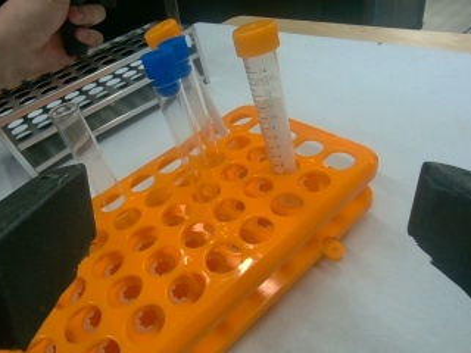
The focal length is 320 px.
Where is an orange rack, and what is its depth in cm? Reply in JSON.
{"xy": [195, 261], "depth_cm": 15.8}
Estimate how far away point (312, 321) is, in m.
0.170
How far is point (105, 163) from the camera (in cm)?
18.6
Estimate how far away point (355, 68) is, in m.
0.367
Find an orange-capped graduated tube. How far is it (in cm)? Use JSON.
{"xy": [255, 36], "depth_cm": 14.2}
